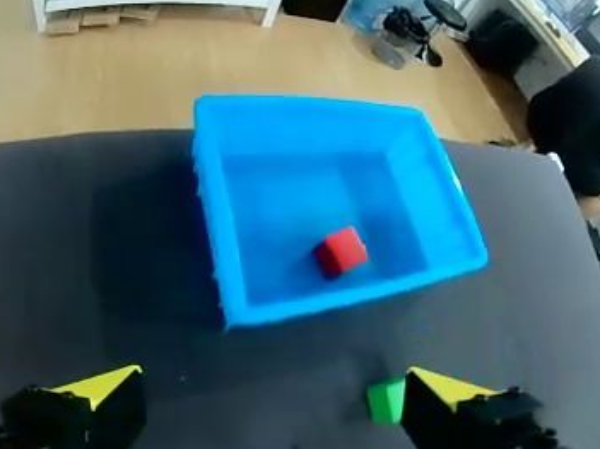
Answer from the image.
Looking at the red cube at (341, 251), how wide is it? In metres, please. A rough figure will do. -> 0.04 metres
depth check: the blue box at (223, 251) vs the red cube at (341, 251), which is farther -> The red cube
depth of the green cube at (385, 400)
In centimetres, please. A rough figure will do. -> 25 centimetres
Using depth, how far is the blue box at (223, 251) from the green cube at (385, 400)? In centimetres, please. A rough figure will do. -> 17 centimetres
